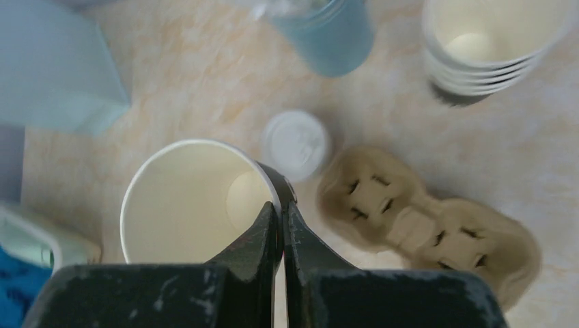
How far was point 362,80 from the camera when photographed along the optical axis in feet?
1.338

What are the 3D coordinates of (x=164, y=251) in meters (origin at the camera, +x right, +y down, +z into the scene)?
(-0.072, 0.049, 0.168)

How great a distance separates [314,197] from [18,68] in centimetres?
45.7

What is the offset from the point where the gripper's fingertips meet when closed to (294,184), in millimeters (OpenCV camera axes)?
(11, 7, 285)

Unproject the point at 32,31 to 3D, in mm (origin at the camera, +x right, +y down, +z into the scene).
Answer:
(-411, -215, 466)

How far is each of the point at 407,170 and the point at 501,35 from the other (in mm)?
141

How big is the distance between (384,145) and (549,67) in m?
0.200

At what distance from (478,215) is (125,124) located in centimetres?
59.0

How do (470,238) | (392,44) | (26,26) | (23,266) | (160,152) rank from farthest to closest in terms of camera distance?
(23,266) → (26,26) → (392,44) → (470,238) → (160,152)

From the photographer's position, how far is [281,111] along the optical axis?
17.68 inches

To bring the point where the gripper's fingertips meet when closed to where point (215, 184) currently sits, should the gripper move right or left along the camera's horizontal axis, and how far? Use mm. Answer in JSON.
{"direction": "left", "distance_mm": 47}

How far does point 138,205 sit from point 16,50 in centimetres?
45.7

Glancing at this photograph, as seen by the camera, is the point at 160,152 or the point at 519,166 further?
the point at 519,166

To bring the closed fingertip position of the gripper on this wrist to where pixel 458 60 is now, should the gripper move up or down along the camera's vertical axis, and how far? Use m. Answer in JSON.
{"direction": "up", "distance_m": 0.099}

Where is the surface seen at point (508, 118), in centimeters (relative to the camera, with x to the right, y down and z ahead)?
(25.7, -5.6, 34.4)

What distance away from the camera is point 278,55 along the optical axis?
18.02 inches

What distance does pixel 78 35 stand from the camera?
55.0 cm

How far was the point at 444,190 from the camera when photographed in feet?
1.192

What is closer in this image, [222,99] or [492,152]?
[492,152]

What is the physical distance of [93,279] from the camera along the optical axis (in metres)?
0.032

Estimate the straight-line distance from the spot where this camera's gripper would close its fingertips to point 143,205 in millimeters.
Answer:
75

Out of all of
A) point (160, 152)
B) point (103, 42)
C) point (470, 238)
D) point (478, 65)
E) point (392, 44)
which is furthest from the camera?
point (103, 42)

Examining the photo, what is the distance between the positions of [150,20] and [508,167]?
63.2 cm

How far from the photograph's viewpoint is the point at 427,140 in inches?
14.73

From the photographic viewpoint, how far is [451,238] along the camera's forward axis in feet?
1.054

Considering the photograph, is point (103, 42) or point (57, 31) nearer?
point (57, 31)

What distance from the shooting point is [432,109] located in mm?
374
